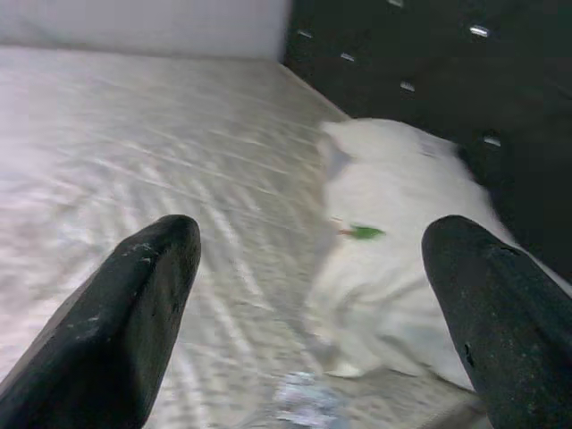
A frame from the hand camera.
Give the depth of the surface at 154,362 relative to the camera. I need it in meters.
About 0.073 meters.
Give me the depth of the surface at 513,332. I need it in meters.
About 0.064 meters.
Between the surface at 187,208 and the surface at 375,200, which is nearer the lens?
The surface at 375,200.
Report the point-to-point distance between the surface at 513,332 and the surface at 187,208. I need it in meters.
About 0.636 meters.
